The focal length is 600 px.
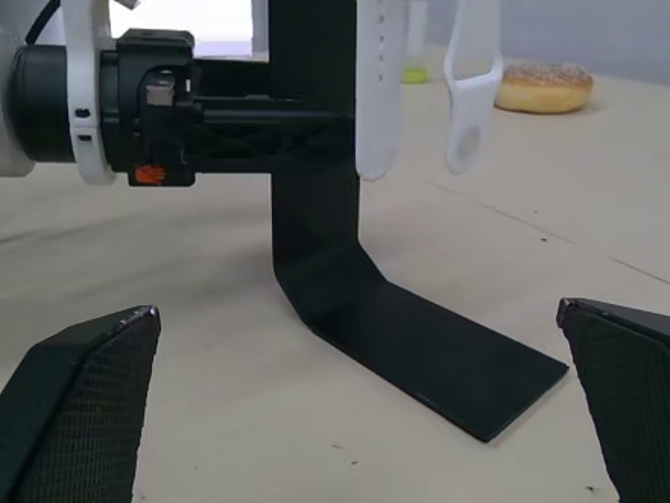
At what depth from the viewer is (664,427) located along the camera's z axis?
0.252ft

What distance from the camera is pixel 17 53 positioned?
23.3 cm

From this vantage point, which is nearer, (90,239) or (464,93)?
(464,93)

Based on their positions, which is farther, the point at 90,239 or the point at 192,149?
the point at 90,239

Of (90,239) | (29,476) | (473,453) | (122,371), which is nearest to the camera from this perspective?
(29,476)

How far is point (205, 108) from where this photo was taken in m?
0.234

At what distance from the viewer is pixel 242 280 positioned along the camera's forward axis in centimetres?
29.7

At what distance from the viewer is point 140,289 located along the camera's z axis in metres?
0.288

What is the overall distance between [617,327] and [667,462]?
1.9 cm

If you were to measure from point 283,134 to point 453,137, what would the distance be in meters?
0.067

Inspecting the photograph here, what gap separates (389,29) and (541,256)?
16.3 centimetres

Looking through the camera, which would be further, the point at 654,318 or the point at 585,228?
the point at 585,228

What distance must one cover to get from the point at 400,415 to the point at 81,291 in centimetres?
16.8

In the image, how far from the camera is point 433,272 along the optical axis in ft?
1.004

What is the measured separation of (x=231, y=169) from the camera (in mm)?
246

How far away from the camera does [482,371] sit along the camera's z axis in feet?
0.772

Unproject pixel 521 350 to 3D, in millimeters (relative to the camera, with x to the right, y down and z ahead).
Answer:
(75, 40, 247)

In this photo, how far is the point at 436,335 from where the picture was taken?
0.256 meters

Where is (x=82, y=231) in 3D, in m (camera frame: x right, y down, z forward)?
(-0.147, -0.011, 0.343)

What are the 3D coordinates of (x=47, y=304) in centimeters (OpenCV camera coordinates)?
(-13.6, 2.5, 27.7)

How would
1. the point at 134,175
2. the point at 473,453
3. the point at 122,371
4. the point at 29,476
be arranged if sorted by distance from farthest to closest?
the point at 134,175 → the point at 473,453 → the point at 122,371 → the point at 29,476

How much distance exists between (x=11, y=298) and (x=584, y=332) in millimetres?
268

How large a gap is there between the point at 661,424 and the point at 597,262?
0.260 metres
